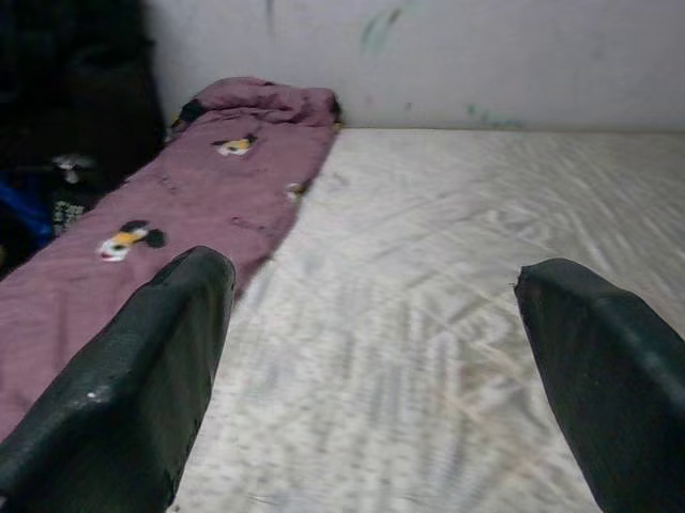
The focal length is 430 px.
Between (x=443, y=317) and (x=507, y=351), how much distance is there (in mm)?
99

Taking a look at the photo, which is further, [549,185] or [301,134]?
[301,134]

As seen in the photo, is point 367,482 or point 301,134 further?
point 301,134

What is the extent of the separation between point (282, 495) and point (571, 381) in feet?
1.414

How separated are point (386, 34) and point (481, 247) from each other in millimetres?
762

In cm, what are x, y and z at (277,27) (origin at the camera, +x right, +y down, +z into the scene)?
(-19.1, -64.8, 125.2)

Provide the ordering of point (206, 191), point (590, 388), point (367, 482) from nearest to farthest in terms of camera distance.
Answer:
point (590, 388)
point (367, 482)
point (206, 191)

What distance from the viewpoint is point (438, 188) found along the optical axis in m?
0.986

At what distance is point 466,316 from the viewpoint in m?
0.637

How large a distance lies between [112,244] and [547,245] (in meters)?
0.796

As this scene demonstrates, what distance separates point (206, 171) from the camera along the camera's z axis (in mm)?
1039

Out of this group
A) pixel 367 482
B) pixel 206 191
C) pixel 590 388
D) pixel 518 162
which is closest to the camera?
pixel 590 388

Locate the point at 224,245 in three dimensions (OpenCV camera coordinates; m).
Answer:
(-0.212, -0.012, 0.772)

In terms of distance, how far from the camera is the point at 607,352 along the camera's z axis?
7.1 cm

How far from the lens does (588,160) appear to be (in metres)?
1.098

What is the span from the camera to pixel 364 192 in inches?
38.53

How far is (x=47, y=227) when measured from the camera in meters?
1.374

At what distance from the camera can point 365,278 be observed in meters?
0.722

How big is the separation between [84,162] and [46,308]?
0.661 m

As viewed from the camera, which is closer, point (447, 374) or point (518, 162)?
point (447, 374)

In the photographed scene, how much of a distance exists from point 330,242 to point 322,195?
196mm

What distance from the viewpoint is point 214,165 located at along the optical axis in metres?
1.069

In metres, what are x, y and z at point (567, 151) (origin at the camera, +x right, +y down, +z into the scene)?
(0.594, -0.268, 1.156)
